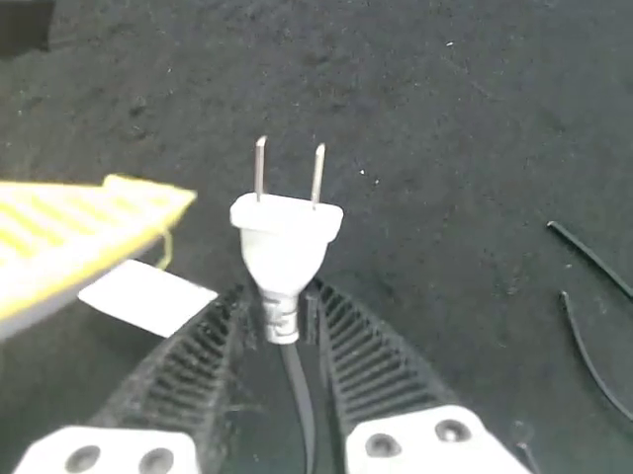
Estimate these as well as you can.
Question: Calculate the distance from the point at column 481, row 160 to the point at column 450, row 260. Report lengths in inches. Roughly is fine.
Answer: roughly 2 inches

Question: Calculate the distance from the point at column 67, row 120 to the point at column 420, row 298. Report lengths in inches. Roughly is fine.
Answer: roughly 7 inches

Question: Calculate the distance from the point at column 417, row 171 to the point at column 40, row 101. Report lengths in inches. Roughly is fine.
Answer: roughly 7 inches

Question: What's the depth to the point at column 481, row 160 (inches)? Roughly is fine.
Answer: roughly 9 inches

